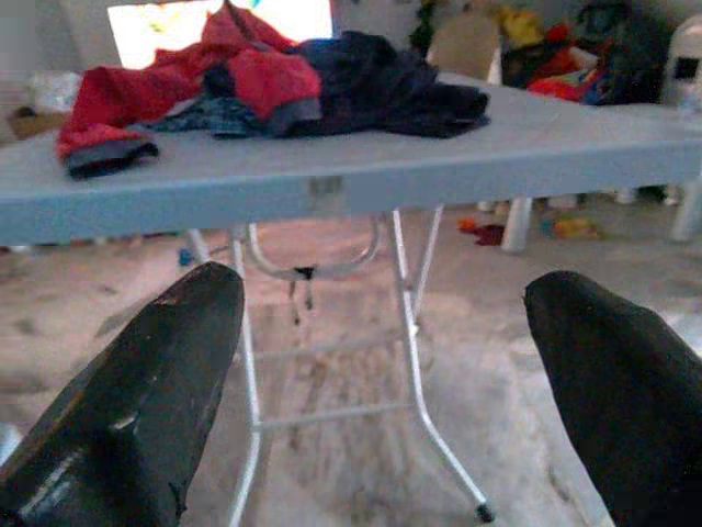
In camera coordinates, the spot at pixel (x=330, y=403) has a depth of 105.9 cm.
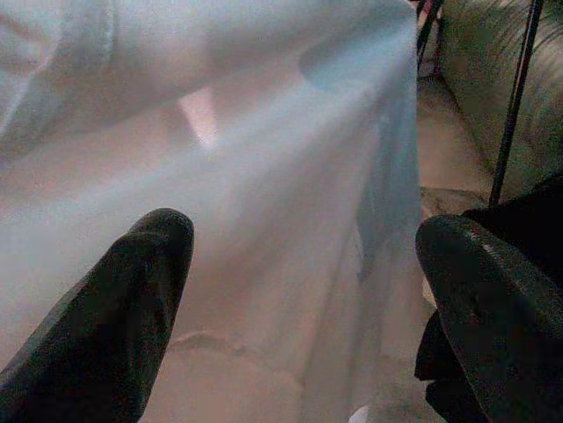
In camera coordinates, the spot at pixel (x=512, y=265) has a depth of 6.8 cm.
